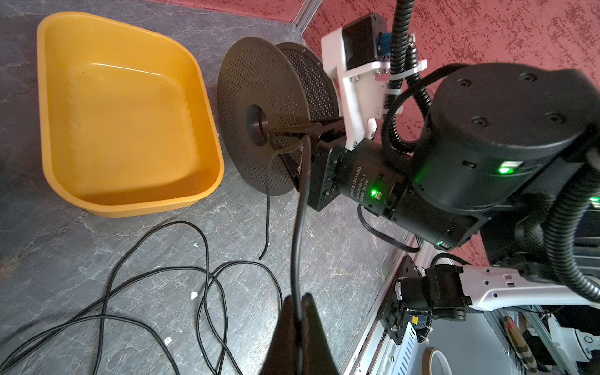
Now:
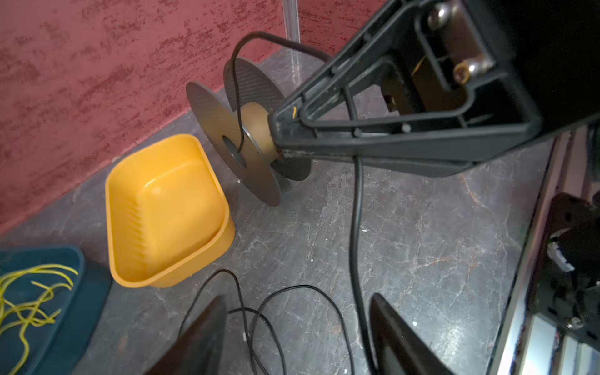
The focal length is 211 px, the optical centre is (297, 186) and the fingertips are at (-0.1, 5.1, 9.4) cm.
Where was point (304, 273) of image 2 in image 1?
[260, 253]
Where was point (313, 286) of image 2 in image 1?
[265, 266]
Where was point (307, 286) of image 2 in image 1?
[260, 264]
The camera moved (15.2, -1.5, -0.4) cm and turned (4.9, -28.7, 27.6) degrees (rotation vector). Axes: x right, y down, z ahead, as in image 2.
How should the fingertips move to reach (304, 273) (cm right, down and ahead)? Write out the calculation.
Match in image 1: (260, 253)
Lens distortion: small
With the camera's turn undone = (260, 253) rotated by (-4.9, 28.7, -27.6) degrees = (411, 263)
Shift in x = 411 − 304 = 107 px
Pixels from centre = 411 − 297 = 114 px
Depth = (focal length × move right − pixels from centre × move ahead) / shift = (211 × 15.2 − 114 × (-0.4)) / 107 = (3207.2 − (-45.6)) / 107 = 3252.8 / 107 = 30.4 cm
Right of the camera ≈ 0.9 cm
Down from the camera ≈ 11.8 cm
From the fingertips = (right, down, depth) − fingertips = (0.9, 11.8, 30.4) − (-0.1, 5.1, 9.4) = (1.0, 6.7, 21.0) cm
Between the fingers? no
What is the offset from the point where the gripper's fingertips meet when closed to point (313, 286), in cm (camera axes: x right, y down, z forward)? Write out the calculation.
Match in image 1: (265, 266)
Lens distortion: small
With the camera's turn undone = (265, 266) rotated by (-4.9, 28.7, -27.6) degrees = (424, 276)
Shift in x = 424 − 313 = 111 px
Pixels from centre = 424 − 297 = 127 px
Depth = (focal length × move right − pixels from centre × move ahead) / shift = (211 × 15.2 − 127 × (-0.4)) / 111 = (3207.2 − (-50.8)) / 111 = 3258 / 111 = 29.4 cm
Right of the camera ≈ 2.2 cm
Down from the camera ≈ 13.0 cm
From the fingertips = (right, down, depth) − fingertips = (2.2, 13.0, 29.4) − (-0.1, 5.1, 9.4) = (2.3, 7.9, 20.0) cm
Between the fingers? no
